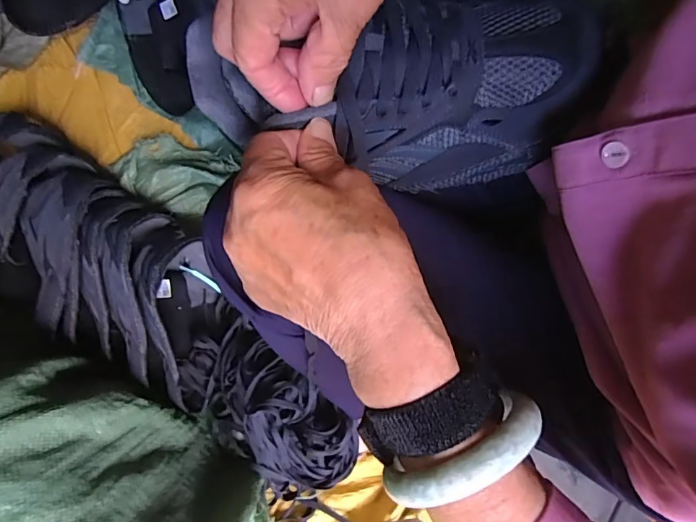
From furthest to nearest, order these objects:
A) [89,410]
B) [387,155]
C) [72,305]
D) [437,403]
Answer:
1. [72,305]
2. [89,410]
3. [387,155]
4. [437,403]

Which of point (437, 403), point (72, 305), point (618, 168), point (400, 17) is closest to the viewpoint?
point (437, 403)

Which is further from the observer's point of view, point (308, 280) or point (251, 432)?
point (251, 432)

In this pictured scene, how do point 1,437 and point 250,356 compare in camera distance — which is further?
point 250,356

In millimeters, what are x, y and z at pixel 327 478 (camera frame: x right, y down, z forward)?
(-25, 273, 590)

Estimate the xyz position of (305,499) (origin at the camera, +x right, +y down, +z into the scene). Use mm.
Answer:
(-59, 329, 649)

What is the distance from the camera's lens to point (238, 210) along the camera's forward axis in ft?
0.688

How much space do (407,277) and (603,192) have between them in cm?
12.1

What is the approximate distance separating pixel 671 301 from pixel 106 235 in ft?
1.945

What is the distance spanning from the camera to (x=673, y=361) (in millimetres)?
193

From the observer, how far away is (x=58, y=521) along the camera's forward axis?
0.390m

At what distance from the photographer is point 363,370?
19.7 centimetres

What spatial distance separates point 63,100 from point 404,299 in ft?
2.736

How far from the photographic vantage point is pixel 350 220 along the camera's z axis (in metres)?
0.200

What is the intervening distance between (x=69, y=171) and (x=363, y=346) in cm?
64.0

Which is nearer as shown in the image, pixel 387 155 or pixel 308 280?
pixel 308 280

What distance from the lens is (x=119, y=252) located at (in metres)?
0.585

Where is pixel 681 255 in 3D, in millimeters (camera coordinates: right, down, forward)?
(144, -2, 203)

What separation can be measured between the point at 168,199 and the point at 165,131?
13.0 centimetres

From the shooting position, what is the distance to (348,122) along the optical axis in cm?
26.3

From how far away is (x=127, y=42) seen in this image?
0.787m

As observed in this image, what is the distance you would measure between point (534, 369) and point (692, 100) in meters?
0.173

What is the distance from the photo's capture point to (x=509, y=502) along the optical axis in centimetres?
17.8
